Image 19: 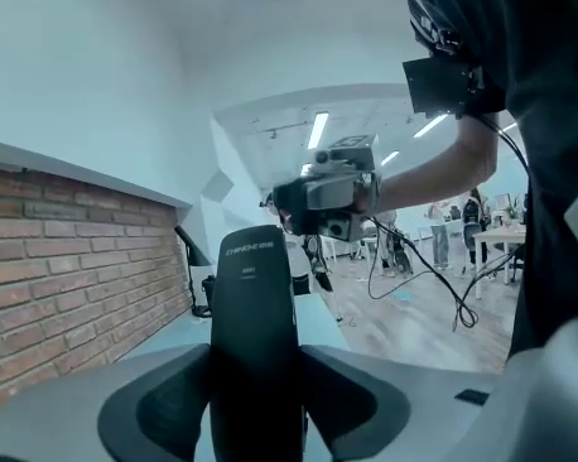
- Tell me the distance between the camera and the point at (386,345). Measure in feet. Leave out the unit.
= 4.7
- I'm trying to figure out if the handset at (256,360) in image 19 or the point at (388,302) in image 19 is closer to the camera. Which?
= handset at (256,360) in image 19
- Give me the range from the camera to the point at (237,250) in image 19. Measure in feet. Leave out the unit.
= 0.3
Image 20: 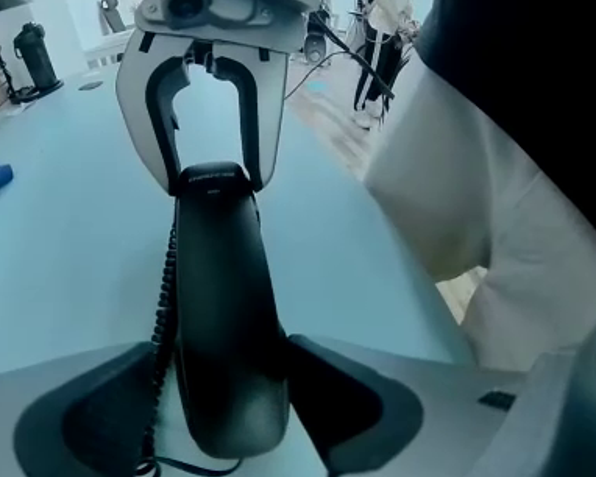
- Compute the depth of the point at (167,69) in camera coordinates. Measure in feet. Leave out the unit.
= 0.4
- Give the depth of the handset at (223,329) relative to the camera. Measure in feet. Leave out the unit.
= 0.3
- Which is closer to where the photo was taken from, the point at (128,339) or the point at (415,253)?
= point at (128,339)
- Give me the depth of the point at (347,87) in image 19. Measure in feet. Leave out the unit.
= 3.8
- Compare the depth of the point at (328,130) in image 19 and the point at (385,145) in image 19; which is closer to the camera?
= point at (328,130) in image 19
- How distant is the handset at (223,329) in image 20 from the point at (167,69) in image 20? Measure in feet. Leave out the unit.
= 0.5
